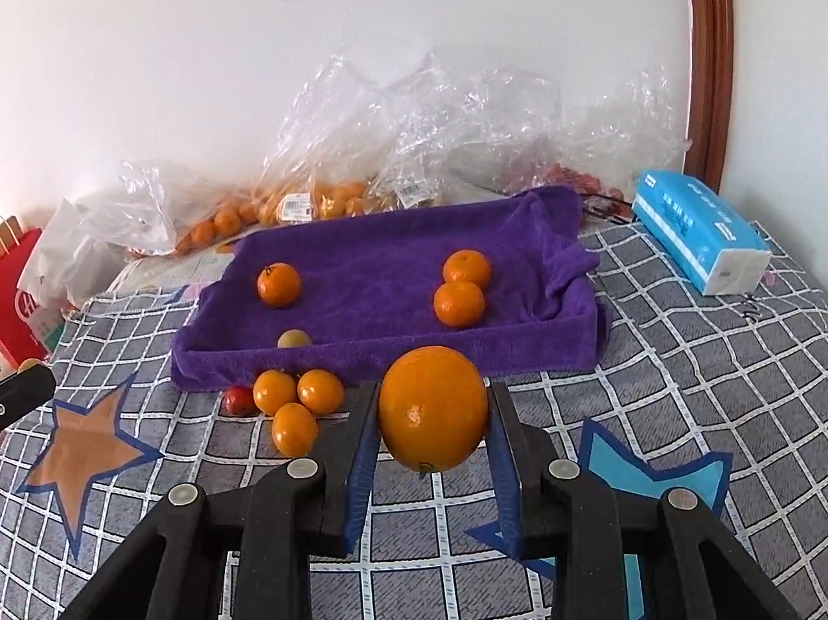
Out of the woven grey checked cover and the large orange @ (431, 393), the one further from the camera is the woven grey checked cover.
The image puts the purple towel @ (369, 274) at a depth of 40 cm.
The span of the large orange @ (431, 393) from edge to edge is 3 cm.
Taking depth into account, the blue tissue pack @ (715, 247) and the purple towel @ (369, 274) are 33 cm apart.
